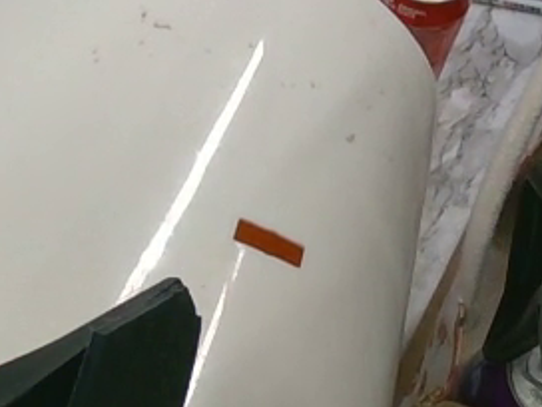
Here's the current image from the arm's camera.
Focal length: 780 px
> Determine whether pixel [479, 28] is positioned at a distance of less than 1 m from the camera. (Y/N)
Y.
> Determine whether pixel [475, 306] is positioned at a distance of less than 0.53 m from the camera. (Y/N)
Y.
> Determine whether pixel [417, 186] is positioned at a distance of less than 0.5 m from the camera. (Y/N)
Y.
> Determine whether pixel [475, 186] is positioned at a distance of less than 0.2 m from the camera. (Y/N)
N.
> Determine whether pixel [451, 70] is positioned at a distance of less than 0.25 m from the camera. (Y/N)
N.
> Determine whether pixel [529, 364] is positioned at a distance of less than 0.55 m from the camera. (Y/N)
Y.
> Compute the depth of pixel [200, 124] in camera coordinates. Report lengths in meters. Digits only.
0.235
